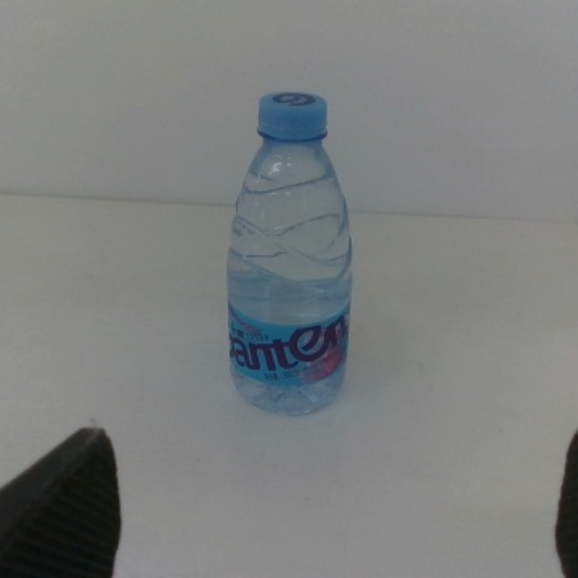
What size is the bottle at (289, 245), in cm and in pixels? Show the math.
Physical size ≈ 16.5 cm
Endpoints: (289, 93), (289, 413)
Apparent size = 413 - 93 = 320 px
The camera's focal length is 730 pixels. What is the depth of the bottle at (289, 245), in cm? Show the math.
Depth = focal length * physical size / apparent size = 730 * 16.5 / 320 = 37.6 cm
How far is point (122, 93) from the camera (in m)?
0.605
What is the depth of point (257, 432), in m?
0.380
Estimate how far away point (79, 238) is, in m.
0.571
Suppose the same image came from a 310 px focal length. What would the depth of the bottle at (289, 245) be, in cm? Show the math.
Depth = focal length * physical size / apparent size = 310 * 16.5 / 320 = 16.0 cm
